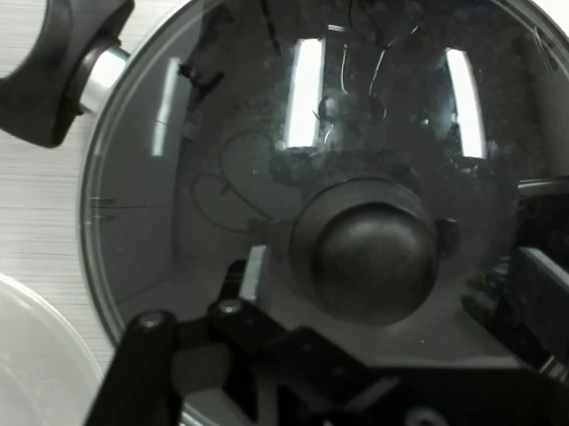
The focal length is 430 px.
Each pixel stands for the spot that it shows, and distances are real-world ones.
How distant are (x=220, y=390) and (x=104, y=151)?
124mm

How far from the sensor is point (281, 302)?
194 mm

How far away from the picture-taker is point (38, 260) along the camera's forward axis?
31.6cm

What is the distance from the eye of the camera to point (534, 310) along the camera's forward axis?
138 mm

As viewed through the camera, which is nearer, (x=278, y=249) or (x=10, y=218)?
(x=278, y=249)

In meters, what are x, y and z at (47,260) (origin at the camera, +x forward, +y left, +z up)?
(0.316, 0.167, -0.034)

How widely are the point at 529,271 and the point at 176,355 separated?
4.53 inches

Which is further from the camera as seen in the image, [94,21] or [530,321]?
[94,21]

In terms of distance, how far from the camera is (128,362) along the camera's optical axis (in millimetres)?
95

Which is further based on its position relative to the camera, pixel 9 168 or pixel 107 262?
pixel 9 168

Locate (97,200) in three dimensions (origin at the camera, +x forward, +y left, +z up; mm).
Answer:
(198, 83, 5)

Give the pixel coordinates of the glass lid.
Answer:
(211,148)

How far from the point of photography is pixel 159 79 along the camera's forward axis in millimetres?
190

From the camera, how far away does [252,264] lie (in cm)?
14.1

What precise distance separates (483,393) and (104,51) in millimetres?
198

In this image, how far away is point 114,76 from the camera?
196 mm

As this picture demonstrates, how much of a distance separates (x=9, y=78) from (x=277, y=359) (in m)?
0.179

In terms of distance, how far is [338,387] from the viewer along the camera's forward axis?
3.21 inches
